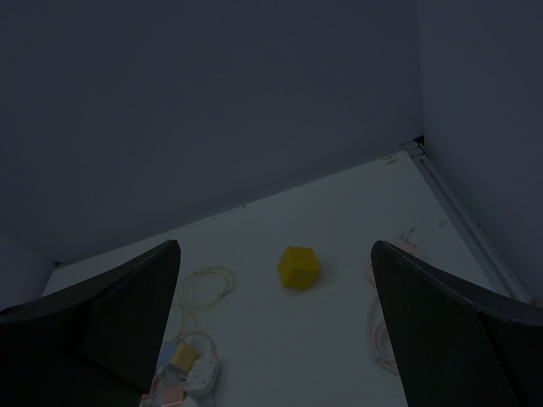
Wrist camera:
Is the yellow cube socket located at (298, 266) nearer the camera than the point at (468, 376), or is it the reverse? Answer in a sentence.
The point at (468, 376) is closer.
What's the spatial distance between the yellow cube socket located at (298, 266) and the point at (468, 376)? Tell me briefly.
About 22.0 inches apart.
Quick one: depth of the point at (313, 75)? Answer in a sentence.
That's 28.8 inches.
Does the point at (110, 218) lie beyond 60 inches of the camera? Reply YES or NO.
NO
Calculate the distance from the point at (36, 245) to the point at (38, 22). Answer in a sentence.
The distance is about 26.8 inches.
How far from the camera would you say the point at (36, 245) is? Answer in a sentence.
The point at (36, 245) sits about 39.8 inches away.
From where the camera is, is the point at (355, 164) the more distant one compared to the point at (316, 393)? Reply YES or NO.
YES
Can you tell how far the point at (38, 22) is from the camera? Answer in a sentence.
It's 24.0 inches away.
